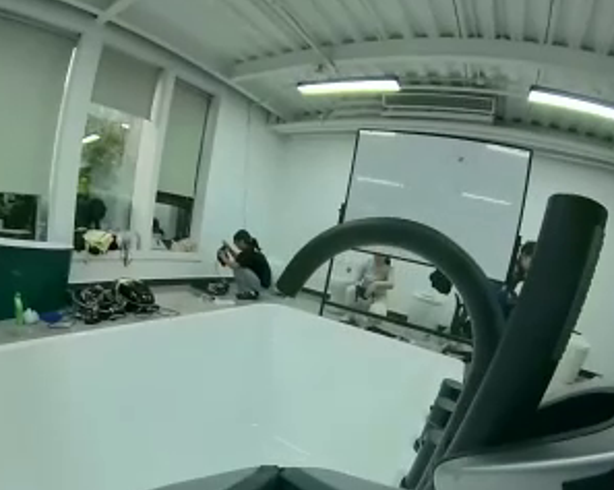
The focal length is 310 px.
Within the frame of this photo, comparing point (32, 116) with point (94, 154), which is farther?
point (94, 154)

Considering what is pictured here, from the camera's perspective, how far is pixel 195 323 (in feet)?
2.668

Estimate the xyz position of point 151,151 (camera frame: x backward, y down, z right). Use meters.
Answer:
(-3.182, -1.060, -1.629)

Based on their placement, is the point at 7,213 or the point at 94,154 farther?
the point at 94,154

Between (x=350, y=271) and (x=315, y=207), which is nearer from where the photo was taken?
(x=350, y=271)

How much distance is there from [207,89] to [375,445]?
4.044 metres

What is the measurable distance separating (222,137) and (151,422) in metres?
3.864

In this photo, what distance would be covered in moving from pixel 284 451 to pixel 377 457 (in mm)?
303

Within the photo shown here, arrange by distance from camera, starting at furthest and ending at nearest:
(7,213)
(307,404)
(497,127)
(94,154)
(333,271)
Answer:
(333,271)
(497,127)
(94,154)
(7,213)
(307,404)

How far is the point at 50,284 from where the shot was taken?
1857mm

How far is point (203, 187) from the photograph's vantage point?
3846mm

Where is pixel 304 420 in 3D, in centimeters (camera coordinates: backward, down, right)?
(-92.3, 57.5, 0.2)

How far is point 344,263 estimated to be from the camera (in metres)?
4.009

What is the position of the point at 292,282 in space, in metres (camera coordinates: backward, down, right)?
(-0.279, 0.033, -0.013)

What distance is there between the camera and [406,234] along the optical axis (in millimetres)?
232

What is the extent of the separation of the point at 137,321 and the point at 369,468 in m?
2.009

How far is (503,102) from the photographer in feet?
10.747

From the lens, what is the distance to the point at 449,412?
0.361 metres

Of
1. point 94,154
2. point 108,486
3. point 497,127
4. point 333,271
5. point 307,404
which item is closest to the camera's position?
point 108,486

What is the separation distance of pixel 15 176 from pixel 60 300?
4.137 ft

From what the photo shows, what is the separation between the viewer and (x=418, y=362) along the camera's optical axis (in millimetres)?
877

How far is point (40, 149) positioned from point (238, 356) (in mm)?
2846

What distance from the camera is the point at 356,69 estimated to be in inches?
134.87
